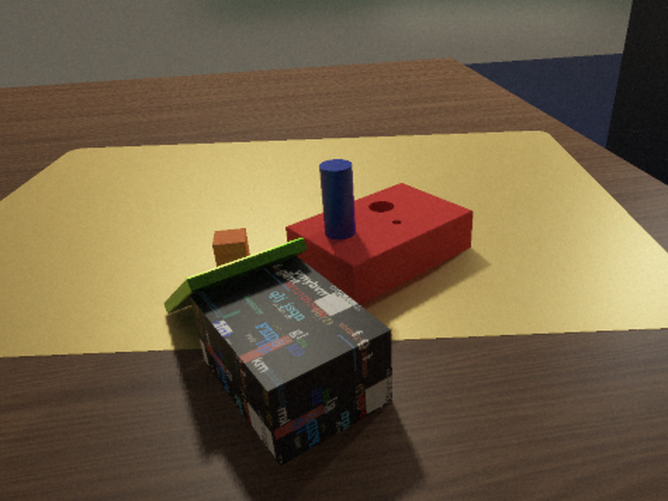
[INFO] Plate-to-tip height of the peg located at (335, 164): 1.5 inches
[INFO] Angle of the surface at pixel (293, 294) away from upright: 90 deg
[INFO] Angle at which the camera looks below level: 29 deg
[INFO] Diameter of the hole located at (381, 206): 0.6 inches
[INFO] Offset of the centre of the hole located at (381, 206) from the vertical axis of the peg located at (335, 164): 1.5 inches
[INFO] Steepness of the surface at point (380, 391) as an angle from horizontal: 90 deg
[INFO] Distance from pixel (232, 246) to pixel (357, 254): 2.8 inches
